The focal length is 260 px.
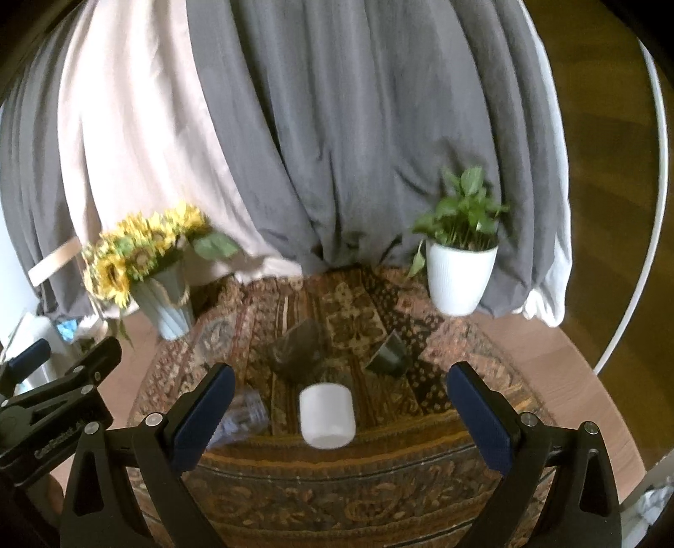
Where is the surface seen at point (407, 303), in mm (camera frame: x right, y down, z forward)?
(140, 30, 526)

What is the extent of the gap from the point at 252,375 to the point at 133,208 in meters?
0.469

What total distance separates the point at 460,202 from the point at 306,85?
33.8cm

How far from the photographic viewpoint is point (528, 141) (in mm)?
296

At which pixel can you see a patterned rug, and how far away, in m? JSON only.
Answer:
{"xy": [337, 498], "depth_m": 0.226}

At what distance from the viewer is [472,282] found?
425 millimetres

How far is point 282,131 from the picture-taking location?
40.4 cm

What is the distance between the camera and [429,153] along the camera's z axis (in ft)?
1.418

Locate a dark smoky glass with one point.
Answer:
[299,348]

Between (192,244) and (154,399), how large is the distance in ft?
1.021

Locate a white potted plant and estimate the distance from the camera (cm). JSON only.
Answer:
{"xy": [459, 274], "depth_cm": 41.8}

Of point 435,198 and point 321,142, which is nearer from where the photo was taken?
point 321,142

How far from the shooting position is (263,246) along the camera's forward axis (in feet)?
1.965

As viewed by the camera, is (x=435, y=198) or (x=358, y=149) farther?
(x=435, y=198)

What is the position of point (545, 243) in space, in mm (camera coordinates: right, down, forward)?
(379, -86, 364)

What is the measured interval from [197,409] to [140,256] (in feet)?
1.320

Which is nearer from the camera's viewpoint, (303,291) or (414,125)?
(414,125)

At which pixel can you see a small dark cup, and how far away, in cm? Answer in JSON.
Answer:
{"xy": [390, 356], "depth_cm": 35.3}

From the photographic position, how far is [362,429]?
1.007 ft

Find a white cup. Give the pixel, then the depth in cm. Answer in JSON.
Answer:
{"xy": [327, 415], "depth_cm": 27.1}

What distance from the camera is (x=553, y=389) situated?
0.293 metres

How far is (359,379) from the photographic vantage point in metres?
0.381
